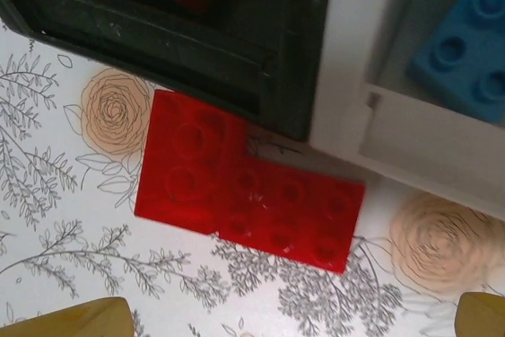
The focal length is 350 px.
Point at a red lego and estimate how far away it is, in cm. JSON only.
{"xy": [202, 186], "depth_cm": 12.7}
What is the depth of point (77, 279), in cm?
16.9
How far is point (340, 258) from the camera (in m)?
0.119
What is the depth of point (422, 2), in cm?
12.2
